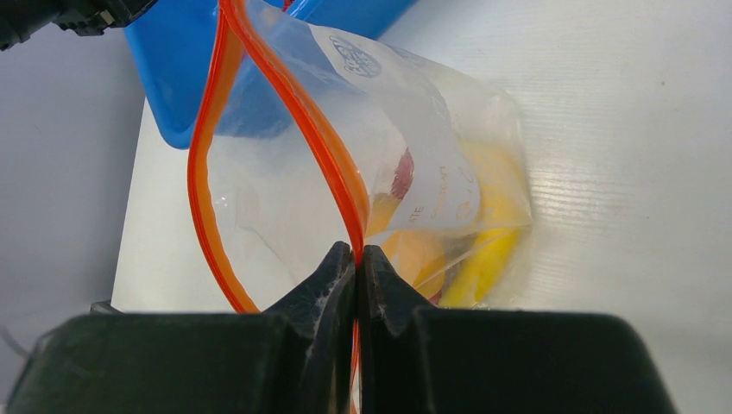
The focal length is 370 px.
Give an estimate of the distance between point x=530, y=59 and point x=44, y=198. Report lengths in mm. No need to be exact. Tell me briefly.
Answer: ~701 mm
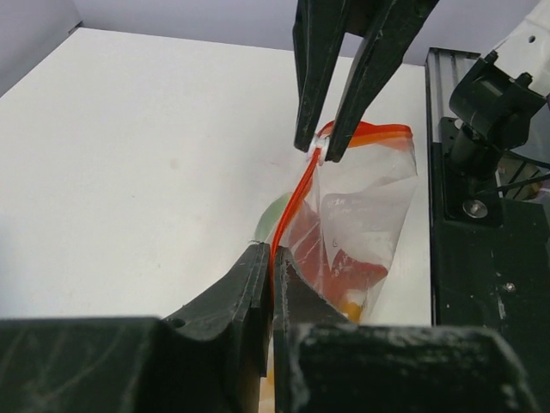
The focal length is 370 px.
Give an estimate of the distance between point x=1, y=70 and point x=233, y=274. Report lengths in mm. No need to be exact. Tell me briefly.
Answer: ~780 mm
